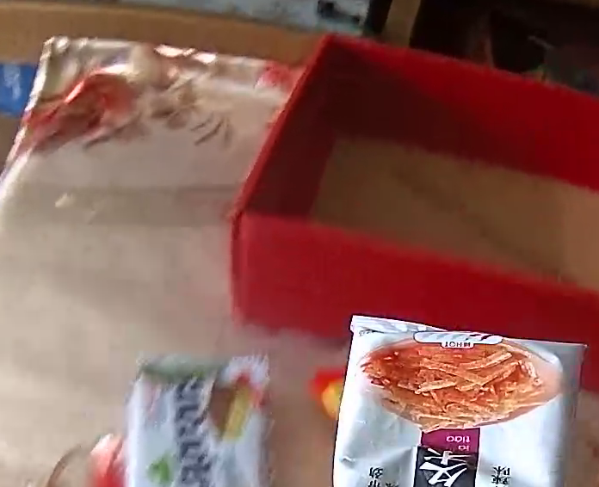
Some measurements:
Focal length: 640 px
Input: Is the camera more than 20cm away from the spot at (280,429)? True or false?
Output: true
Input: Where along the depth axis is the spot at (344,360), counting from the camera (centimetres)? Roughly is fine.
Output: 30cm
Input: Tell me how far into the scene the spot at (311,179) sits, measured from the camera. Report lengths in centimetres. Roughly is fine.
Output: 38cm
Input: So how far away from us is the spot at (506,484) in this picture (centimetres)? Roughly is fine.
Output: 12cm
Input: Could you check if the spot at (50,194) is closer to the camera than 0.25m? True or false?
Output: false
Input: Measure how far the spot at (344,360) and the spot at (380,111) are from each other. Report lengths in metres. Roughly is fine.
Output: 0.19m
